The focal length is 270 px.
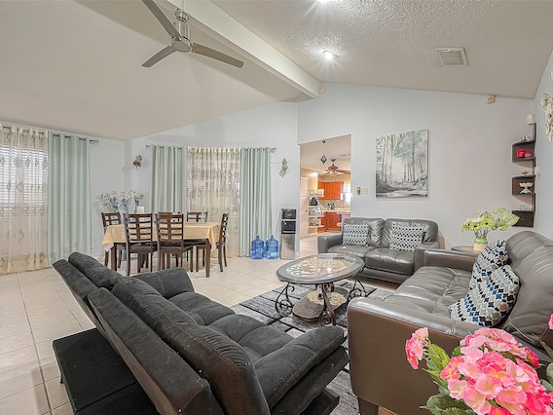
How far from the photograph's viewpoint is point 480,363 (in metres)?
0.50

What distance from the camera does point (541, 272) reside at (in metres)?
1.23

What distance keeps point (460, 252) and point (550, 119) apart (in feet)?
4.49

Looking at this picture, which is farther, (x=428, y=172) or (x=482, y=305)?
(x=428, y=172)

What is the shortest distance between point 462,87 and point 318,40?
1.99 m

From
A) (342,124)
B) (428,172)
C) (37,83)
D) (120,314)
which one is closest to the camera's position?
(120,314)

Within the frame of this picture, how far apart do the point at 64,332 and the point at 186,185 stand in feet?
12.1

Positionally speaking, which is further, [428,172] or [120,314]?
[428,172]

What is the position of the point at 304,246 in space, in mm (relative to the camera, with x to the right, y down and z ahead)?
(715, 1021, 6882)

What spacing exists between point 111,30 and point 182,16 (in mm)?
982

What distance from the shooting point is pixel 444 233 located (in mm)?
3946

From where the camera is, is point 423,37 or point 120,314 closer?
point 120,314

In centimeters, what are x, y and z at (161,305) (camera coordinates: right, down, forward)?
(-44, 37, 100)

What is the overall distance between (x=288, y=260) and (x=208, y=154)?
9.24ft

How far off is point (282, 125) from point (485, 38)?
13.0 ft

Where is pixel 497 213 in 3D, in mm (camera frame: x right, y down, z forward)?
(2585, 73, 3109)

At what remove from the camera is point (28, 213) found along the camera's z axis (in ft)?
14.0

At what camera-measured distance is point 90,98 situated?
3824 mm

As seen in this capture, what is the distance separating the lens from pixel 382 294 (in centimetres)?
324

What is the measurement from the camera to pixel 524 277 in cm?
141

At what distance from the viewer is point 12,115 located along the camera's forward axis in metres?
3.94

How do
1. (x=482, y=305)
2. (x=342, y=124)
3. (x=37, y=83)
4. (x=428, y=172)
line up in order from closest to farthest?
(x=482, y=305) < (x=37, y=83) < (x=428, y=172) < (x=342, y=124)

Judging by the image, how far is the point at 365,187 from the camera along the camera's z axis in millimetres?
4804
